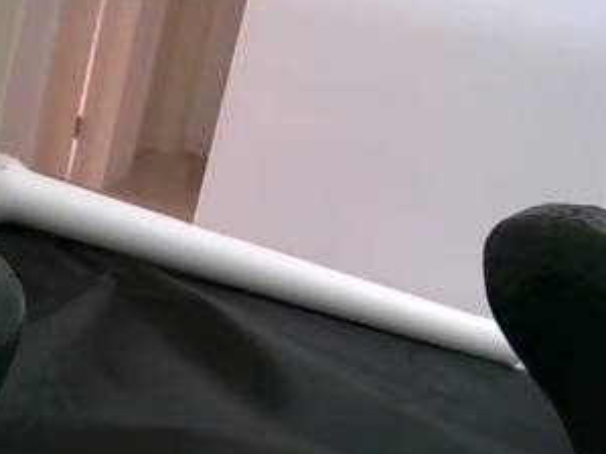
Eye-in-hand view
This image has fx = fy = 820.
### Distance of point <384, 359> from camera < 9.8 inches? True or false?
False.

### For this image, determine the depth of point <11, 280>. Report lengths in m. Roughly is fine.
Maybe 0.10 metres.

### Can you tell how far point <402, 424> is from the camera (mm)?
The camera is 455 millimetres from point <402, 424>.

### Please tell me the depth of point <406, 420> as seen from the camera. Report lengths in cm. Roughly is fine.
It's roughly 46 centimetres from the lens.

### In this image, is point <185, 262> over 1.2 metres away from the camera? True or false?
False.

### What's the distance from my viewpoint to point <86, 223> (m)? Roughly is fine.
It's roughly 0.54 metres from the lens.

